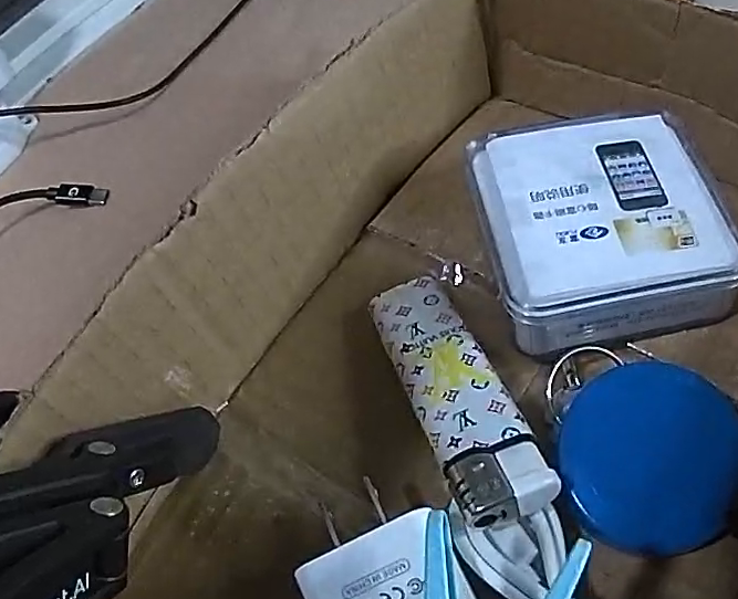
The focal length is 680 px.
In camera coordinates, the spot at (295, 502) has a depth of 18.5 cm.
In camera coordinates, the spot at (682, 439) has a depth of 15.3 cm.
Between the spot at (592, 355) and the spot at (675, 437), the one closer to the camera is the spot at (675, 437).
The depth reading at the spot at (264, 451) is 19.7 cm.
